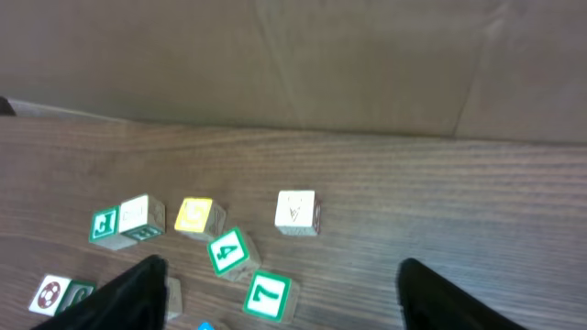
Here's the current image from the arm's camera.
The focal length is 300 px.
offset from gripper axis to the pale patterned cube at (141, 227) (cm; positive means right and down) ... (-13.9, 9.7)
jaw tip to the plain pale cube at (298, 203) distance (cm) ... 14.7
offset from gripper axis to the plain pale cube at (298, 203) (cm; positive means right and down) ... (0.6, 5.8)
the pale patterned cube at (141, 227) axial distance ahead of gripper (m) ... 0.152
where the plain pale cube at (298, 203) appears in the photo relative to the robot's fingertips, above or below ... above
